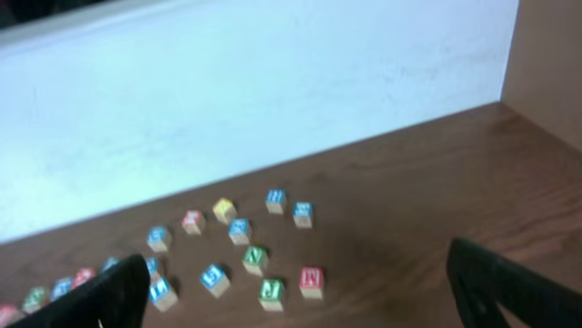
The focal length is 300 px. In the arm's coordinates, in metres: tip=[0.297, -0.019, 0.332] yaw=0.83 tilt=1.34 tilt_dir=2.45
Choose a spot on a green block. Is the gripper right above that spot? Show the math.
Green block: at (271, 288)
Going straight down, the gripper lands: below the image
Gap right in the image ≈ -0.086 m
Gap up in the image ≈ 0.168 m
Image right, in the arm's axes = (cos(yaw), sin(yaw)) = (cos(0.83), sin(0.83)) = (0.675, 0.738)
Image up, in the arm's axes = (-sin(yaw), cos(yaw)) = (-0.738, 0.675)
Move = gap right · image right + gap up · image up = -0.086 · (0.675, 0.738) + 0.168 · (-0.738, 0.675) = (-0.182, 0.050) m
Goal = tip + move = (0.297, -0.019) + (-0.182, 0.050) = (0.115, 0.031) m
Distance to move = √((-0.182)² + 0.050²) = 0.189 m
Lined up (within 0.02 m)? 0.189 ≥ 0.02, so no
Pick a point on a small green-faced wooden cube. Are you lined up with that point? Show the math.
Small green-faced wooden cube: at (255, 260)
Going straight down, the gripper lands: below the image
Gap right in the image ≈ -0.113 m
Gap up in the image ≈ 0.217 m
Image right, in the arm's axes = (cos(yaw), sin(yaw)) = (cos(0.83), sin(0.83)) = (0.675, 0.738)
Image up, in the arm's axes = (-sin(yaw), cos(yaw)) = (-0.738, 0.675)
Move = gap right · image right + gap up · image up = -0.113 · (0.675, 0.738) + 0.217 · (-0.738, 0.675) = (-0.236, 0.063) m
Goal = tip + move = (0.297, -0.019) + (-0.236, 0.063) = (0.061, 0.044) m
Distance to move = √((-0.236)² + 0.063²) = 0.244 m
Lined up (within 0.02 m)? 0.244 ≥ 0.02, so no
